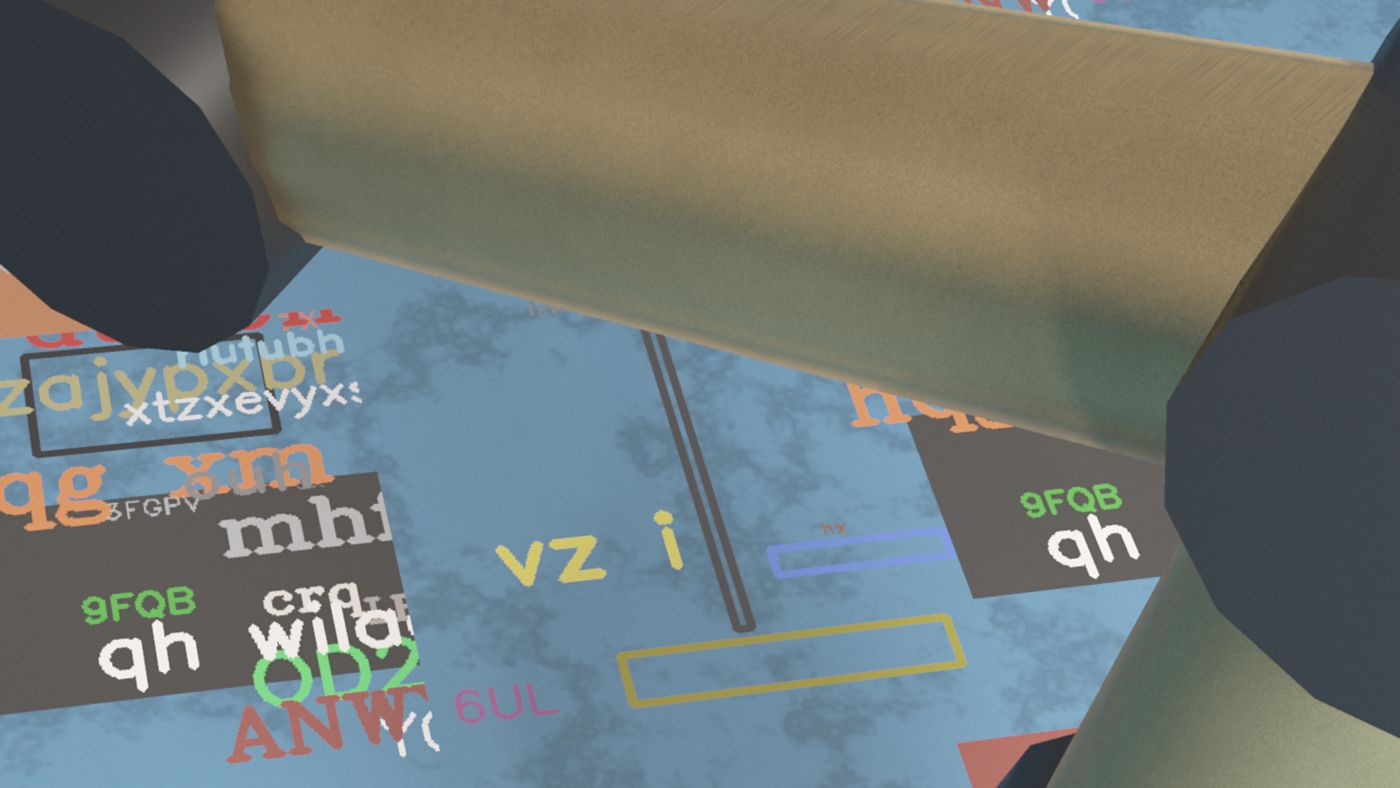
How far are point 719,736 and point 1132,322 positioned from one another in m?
0.423

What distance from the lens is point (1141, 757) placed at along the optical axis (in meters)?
0.587

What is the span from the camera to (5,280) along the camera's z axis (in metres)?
1.026

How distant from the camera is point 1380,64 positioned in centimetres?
52.2

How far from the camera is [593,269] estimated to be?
24.67 inches

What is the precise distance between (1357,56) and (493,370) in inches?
14.67

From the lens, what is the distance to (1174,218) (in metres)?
0.523

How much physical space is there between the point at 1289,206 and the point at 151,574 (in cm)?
51.9

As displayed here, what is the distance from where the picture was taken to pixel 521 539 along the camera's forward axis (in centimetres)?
97.5

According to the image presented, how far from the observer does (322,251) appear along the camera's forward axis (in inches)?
41.38

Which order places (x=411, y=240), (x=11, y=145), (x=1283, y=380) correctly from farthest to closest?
(x=11, y=145) > (x=411, y=240) > (x=1283, y=380)

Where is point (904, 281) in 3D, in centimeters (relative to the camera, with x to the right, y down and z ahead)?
(3.7, -2.0, 56.3)

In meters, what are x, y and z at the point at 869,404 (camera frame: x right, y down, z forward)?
(0.056, 0.003, 1.031)

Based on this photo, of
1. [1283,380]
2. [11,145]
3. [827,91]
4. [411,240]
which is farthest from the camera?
[11,145]

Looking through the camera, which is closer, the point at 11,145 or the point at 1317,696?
the point at 1317,696

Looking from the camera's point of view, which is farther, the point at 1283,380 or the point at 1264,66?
the point at 1264,66

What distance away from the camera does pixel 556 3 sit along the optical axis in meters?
0.634

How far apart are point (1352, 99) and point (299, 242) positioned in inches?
11.05

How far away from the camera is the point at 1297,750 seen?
0.553 m

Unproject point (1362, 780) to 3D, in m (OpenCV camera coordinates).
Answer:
(0.116, 0.068, 0.551)

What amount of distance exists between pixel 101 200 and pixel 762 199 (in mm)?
201

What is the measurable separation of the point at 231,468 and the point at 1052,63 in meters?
0.481
